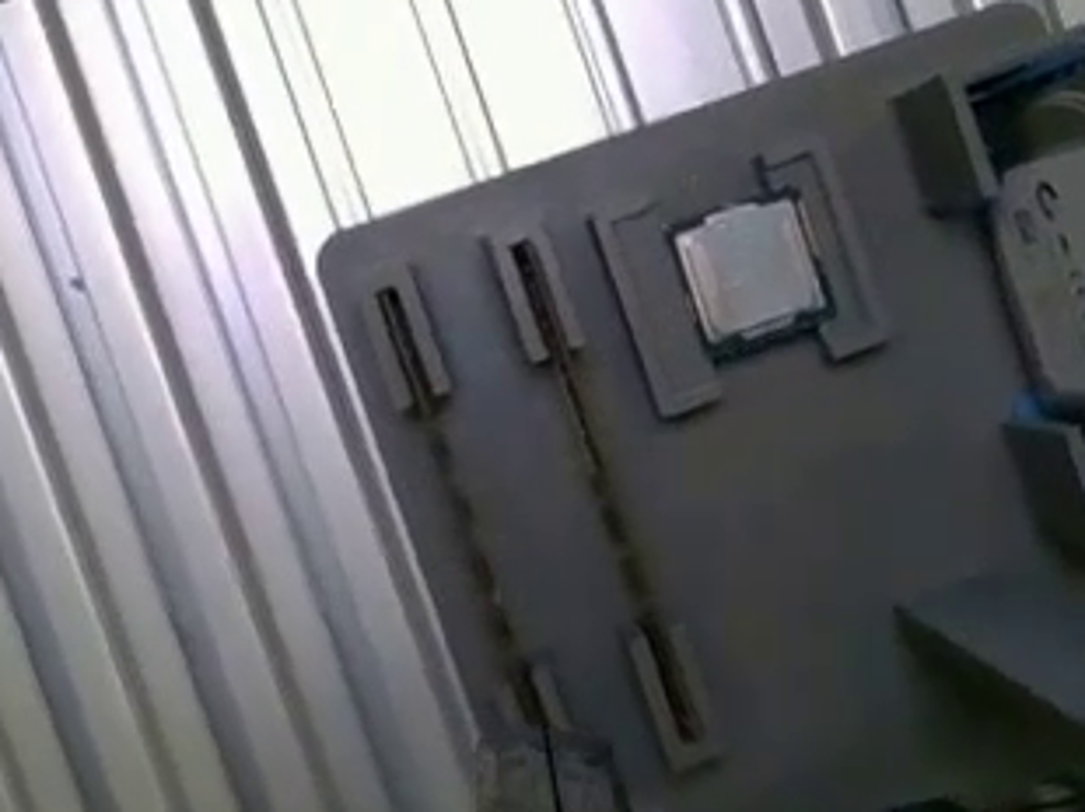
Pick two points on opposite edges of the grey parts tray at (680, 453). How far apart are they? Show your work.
Physical size ≈ 16.8 cm
Opposite edges: (434, 593), (1024, 384)
Size in the image = √((1024 - 434)² + (593 - 384)²) = 626 px
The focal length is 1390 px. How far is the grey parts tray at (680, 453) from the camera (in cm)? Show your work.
Depth = focal length × physical size / size in the image = 1390 × 16.8 / 626 = 37.3 cm
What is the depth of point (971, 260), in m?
0.370
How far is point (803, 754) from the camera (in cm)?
37.1
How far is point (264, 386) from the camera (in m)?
0.376
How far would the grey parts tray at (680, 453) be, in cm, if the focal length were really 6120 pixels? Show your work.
Depth = focal length × physical size / size in the image = 6120 × 16.8 / 626 = 164.2 cm
